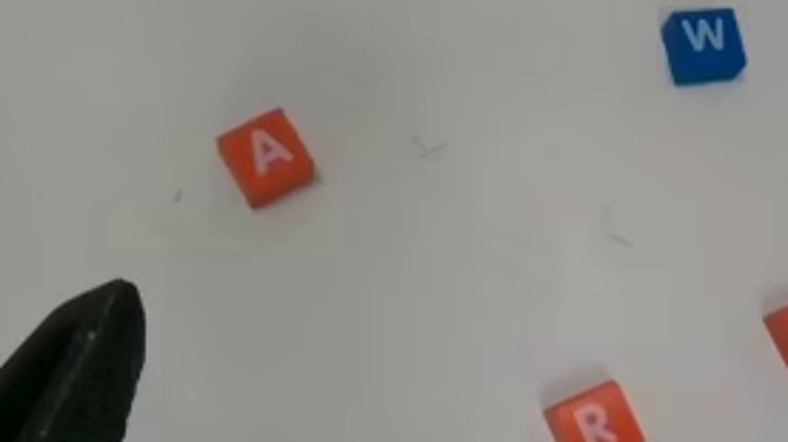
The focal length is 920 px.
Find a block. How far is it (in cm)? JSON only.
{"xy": [261, 149], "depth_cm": 37.3}
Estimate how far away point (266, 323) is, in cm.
37.3
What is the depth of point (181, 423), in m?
0.36
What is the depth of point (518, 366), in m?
0.38
